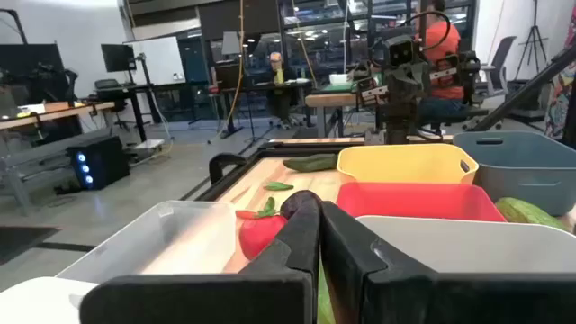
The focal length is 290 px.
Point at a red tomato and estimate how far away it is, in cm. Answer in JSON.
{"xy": [258, 229], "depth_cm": 35.5}
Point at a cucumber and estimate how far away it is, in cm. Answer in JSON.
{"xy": [320, 162], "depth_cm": 70.2}
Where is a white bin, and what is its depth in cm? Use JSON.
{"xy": [461, 247], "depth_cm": 29.1}
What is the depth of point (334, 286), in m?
0.083
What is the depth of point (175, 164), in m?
3.924
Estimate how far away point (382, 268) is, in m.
0.060
